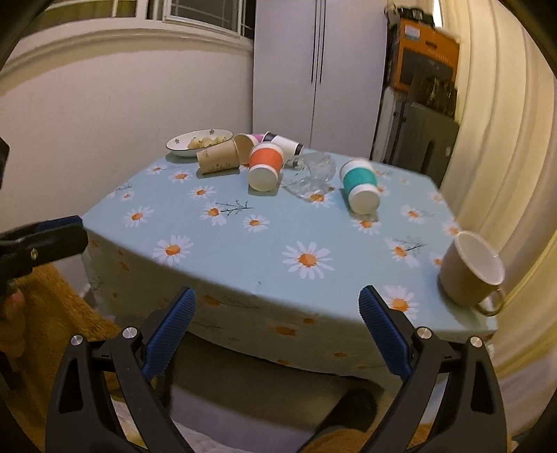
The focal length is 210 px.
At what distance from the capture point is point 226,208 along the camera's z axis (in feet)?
1.17

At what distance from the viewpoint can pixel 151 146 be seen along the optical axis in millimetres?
769

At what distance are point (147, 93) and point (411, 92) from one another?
4.472ft

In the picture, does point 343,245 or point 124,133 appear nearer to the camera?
point 343,245

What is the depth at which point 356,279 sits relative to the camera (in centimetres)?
25.1

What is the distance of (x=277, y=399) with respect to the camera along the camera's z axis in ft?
1.46

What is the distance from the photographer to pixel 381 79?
1.14 meters

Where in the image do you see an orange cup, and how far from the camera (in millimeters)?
(265, 167), 366 millimeters

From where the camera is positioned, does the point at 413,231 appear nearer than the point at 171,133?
Yes

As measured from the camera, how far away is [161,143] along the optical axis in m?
0.82

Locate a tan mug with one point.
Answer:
[470, 268]

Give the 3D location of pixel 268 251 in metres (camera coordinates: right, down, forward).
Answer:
(-0.010, 0.027, 0.283)

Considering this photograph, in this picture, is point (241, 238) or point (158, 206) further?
point (158, 206)

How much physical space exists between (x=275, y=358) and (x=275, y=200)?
29.7 centimetres

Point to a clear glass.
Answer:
(313, 173)

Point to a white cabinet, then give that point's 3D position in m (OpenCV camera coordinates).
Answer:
(317, 70), at (0.308, -1.200, 1.243)

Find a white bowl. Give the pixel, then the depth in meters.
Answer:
(198, 142), 0.550 meters

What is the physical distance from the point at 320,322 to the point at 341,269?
0.07m

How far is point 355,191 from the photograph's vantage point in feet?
1.09

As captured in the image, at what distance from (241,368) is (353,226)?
0.49 meters

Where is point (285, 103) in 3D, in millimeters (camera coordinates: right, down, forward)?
(79, -1014, 1482)

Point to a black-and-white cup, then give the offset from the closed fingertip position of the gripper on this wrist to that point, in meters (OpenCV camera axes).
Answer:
(287, 144), offset (0.026, -0.237, 0.335)

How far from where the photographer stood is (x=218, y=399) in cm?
43.2
